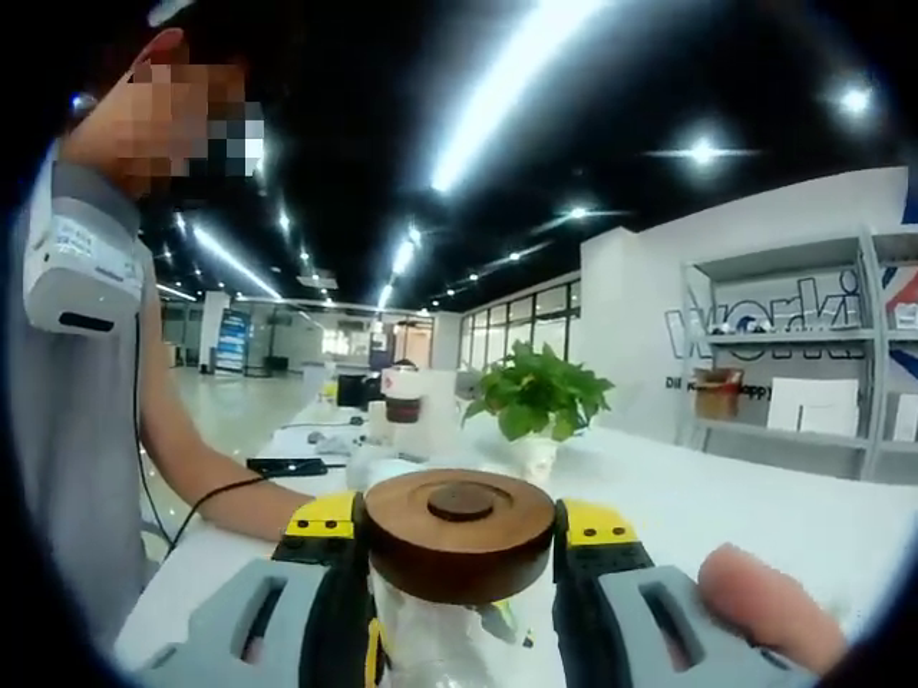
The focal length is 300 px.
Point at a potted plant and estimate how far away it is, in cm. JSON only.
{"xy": [542, 397], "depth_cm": 69.2}
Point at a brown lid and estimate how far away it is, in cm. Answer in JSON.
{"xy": [456, 536], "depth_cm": 8.1}
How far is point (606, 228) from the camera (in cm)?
318.8
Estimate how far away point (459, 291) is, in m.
5.868
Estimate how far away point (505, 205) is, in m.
3.135
